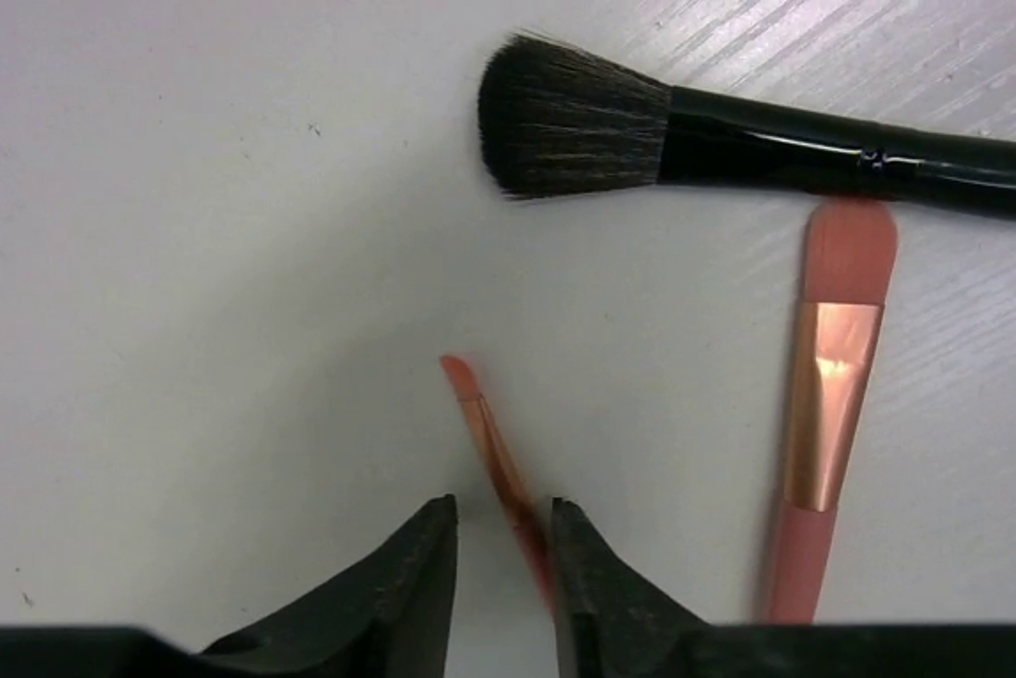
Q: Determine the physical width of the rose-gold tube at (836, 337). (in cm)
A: 1.3
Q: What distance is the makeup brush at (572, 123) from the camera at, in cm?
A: 11.5
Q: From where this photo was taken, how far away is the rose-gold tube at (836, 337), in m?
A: 0.128
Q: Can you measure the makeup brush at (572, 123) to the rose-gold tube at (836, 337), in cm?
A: 6.1
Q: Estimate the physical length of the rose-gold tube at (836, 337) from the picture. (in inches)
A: 1.6
